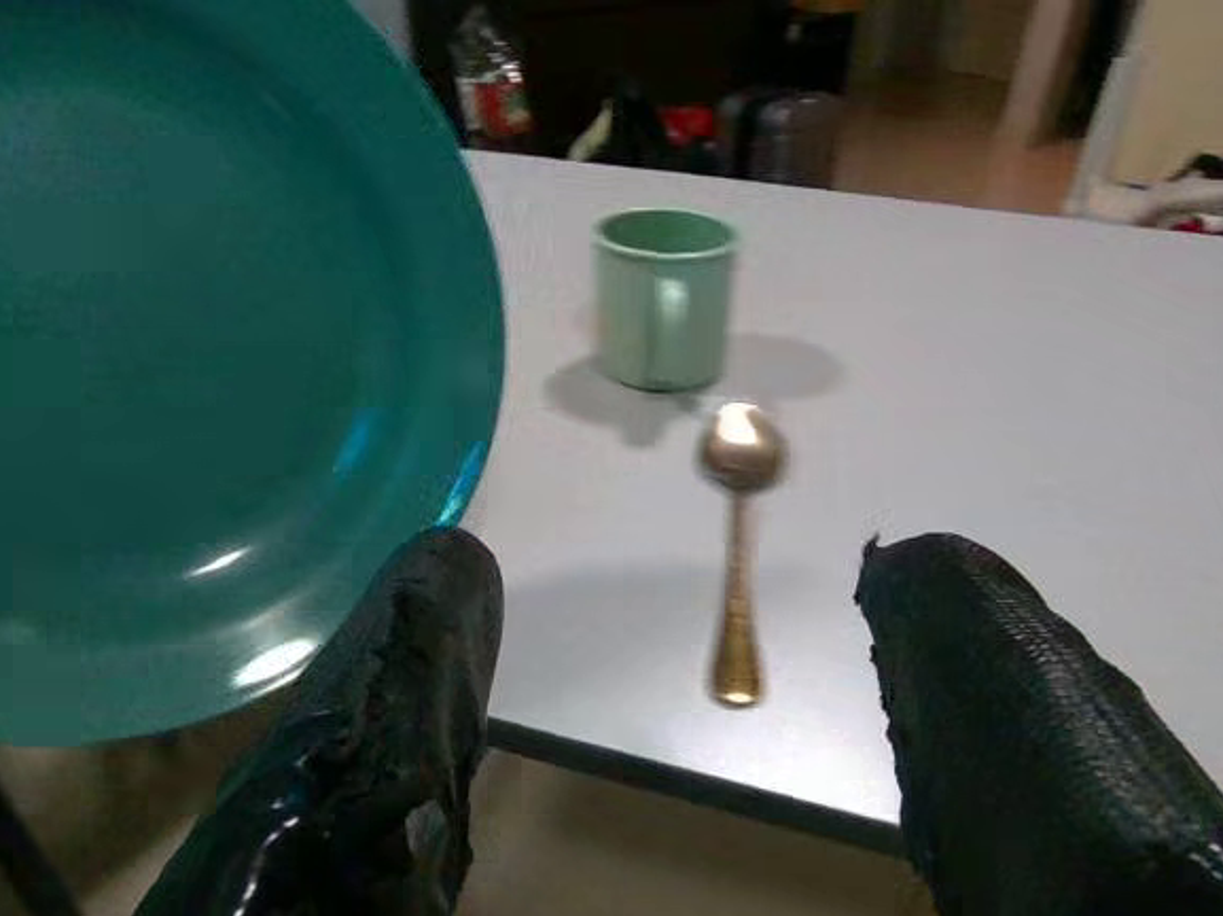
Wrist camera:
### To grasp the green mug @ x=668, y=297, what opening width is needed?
7.3 cm.

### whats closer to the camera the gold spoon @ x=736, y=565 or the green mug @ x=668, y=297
The gold spoon.

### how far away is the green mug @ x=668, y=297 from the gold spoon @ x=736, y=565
15.6 cm.

